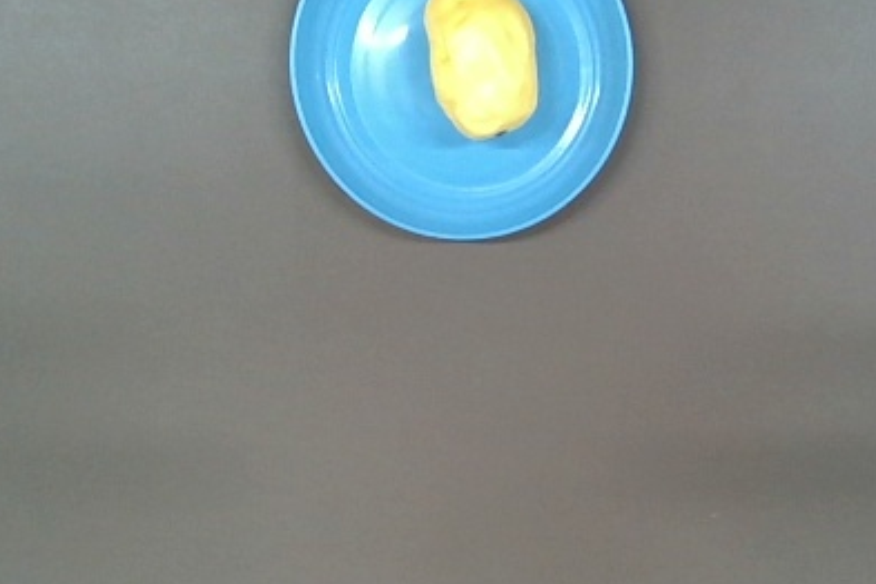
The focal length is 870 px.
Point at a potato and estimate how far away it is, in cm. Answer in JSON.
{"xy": [482, 56], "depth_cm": 47.2}
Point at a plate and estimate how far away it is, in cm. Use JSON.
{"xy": [576, 117], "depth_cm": 51.5}
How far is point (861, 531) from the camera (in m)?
0.582
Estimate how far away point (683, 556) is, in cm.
58.6
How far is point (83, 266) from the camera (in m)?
0.547
